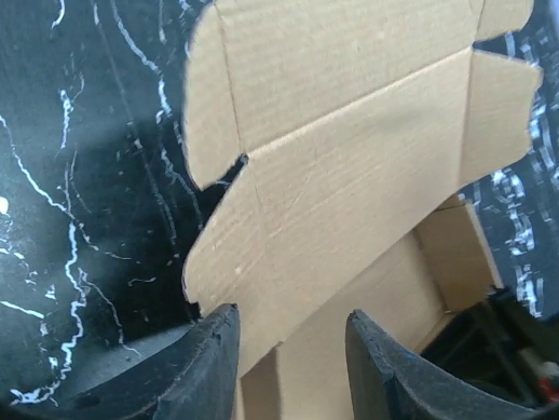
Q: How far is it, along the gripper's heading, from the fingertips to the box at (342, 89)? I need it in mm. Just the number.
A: 86
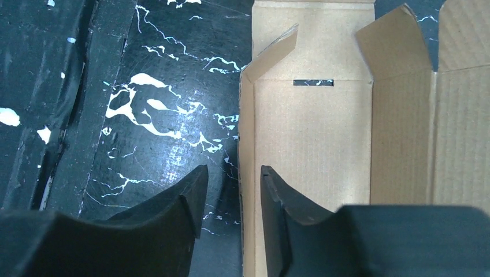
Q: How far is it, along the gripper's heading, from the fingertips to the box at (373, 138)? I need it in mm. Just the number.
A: 35
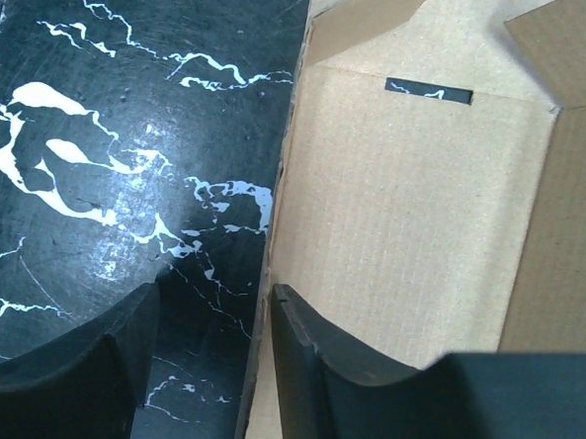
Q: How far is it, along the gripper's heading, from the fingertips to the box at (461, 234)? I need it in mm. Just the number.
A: 15
